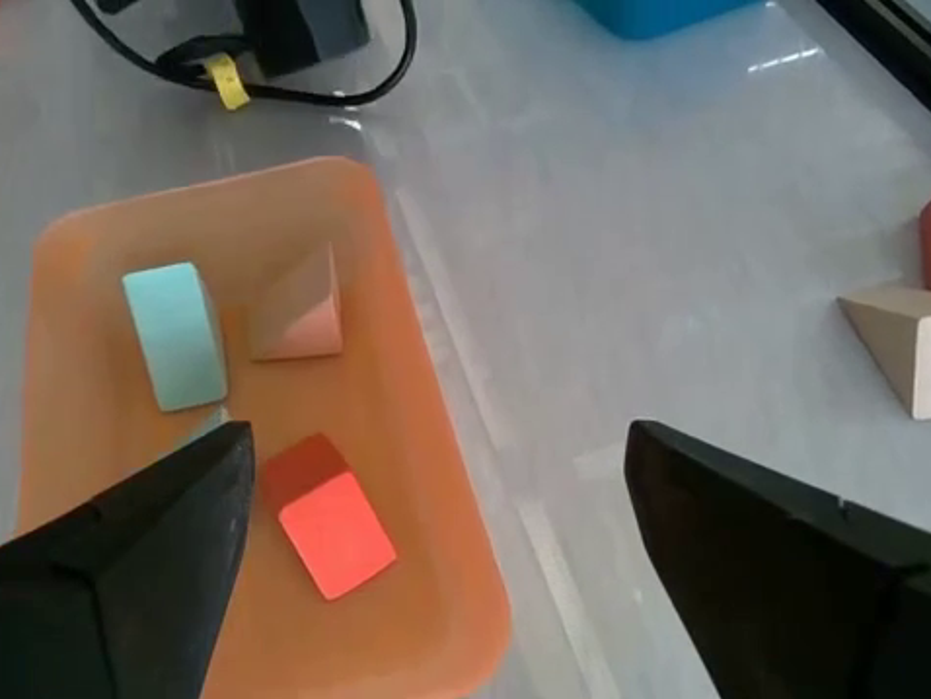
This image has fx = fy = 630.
1. To crop this photo so the light-blue block at x=166, y=293 stays in but the red block at x=308, y=483 is cut off, which side should I trim from, right or left?
right
2. In a mirrored copy of the camera image, which side of the red block at x=308, y=483 would the pale block at x=924, y=330 appear on: right or left?
left
3. Which way should the pale block at x=924, y=330 slide to get farther from the centre of the photo, left or right?
right
